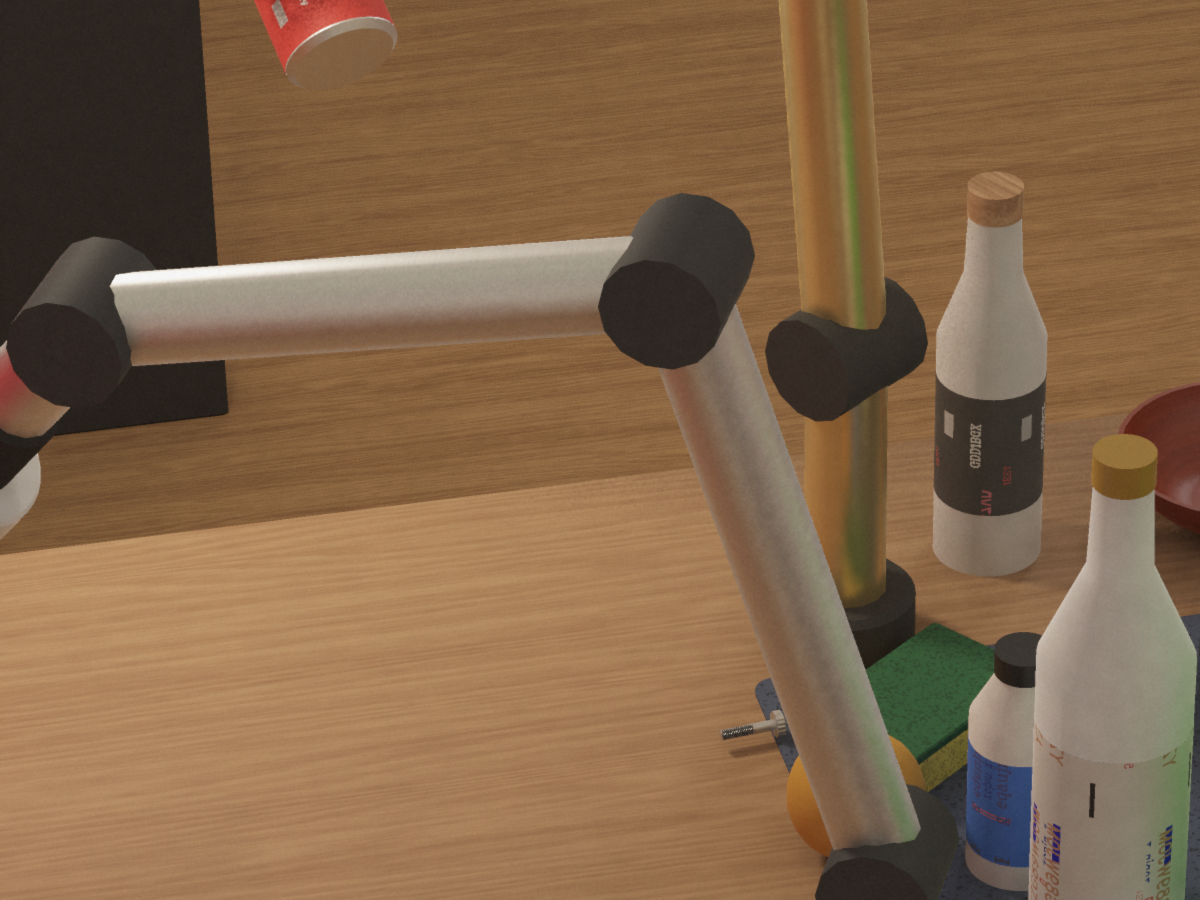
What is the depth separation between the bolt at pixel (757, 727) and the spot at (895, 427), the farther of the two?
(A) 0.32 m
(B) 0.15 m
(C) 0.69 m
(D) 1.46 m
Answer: D
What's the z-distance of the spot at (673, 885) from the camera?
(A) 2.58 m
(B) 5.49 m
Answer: A
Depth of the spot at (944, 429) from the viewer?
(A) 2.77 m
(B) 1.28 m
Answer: A
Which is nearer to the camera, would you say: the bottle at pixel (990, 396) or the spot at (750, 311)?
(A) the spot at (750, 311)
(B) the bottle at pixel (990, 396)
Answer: B
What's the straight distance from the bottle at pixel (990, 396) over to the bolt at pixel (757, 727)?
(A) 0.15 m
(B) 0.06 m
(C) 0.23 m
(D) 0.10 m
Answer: C
